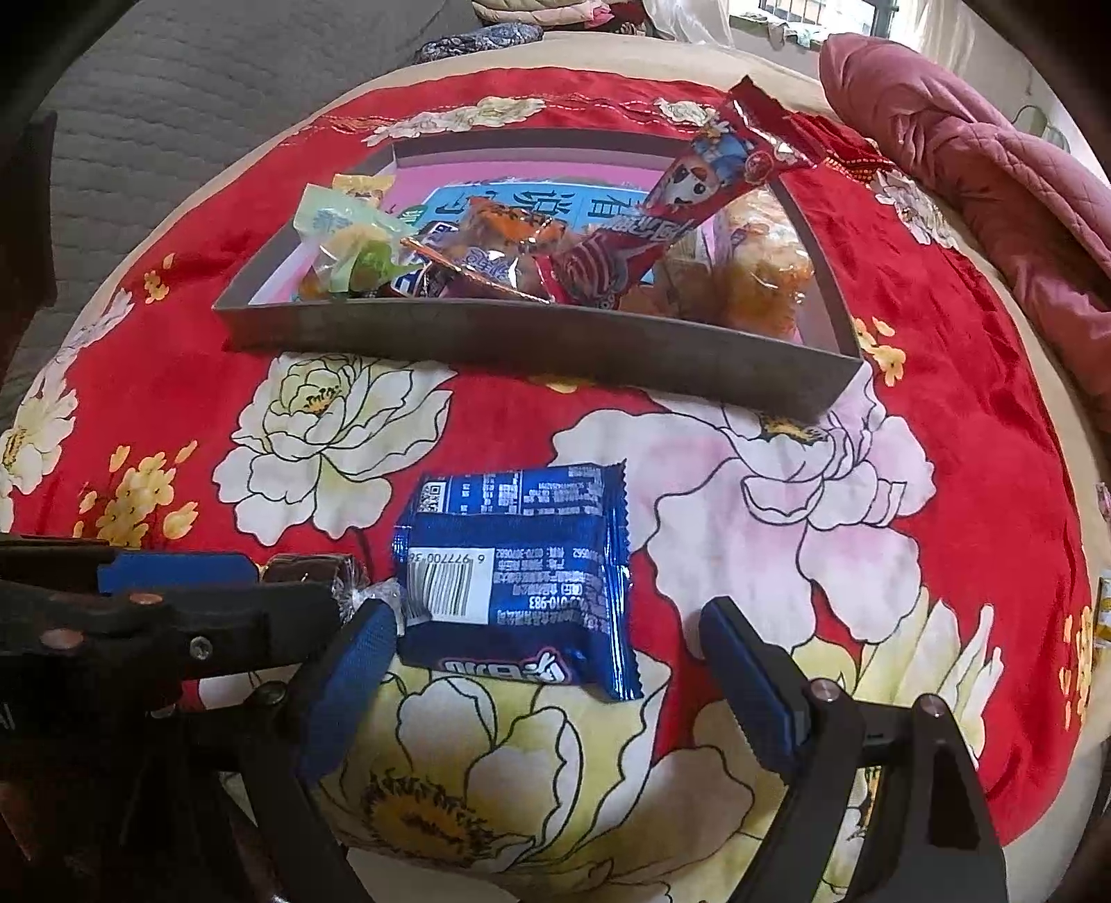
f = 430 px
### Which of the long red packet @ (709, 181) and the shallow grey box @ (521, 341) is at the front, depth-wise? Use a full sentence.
Weighing the long red packet @ (709, 181) against the shallow grey box @ (521, 341) for camera distance, the nearer is the long red packet.

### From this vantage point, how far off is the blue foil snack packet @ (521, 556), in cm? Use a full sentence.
The blue foil snack packet @ (521, 556) has a depth from the camera of 10.9 centimeters.

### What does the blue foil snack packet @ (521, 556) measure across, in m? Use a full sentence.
To grasp the blue foil snack packet @ (521, 556), the gripper must open about 0.062 meters.

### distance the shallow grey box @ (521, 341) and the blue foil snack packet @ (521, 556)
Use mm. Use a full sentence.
Going straight from the shallow grey box @ (521, 341) to the blue foil snack packet @ (521, 556) covers 83 millimeters.

